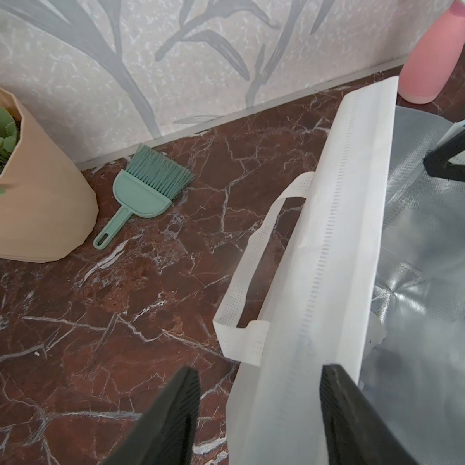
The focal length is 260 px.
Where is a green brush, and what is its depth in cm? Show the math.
Location: (153, 179)
Opposite edges: (95, 247), (169, 159)
Apparent span = √((169 - 95)² + (247 - 159)²) = 115 px
Real span ≈ 19.3 cm
Distance = focal length × real span / apparent span = 260 × 19.3 / 115 = 43.6 cm
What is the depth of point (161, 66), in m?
0.436
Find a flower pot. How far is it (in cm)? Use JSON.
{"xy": [31, 223], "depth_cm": 33.8}
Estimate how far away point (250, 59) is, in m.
0.479
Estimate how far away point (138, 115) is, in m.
0.494
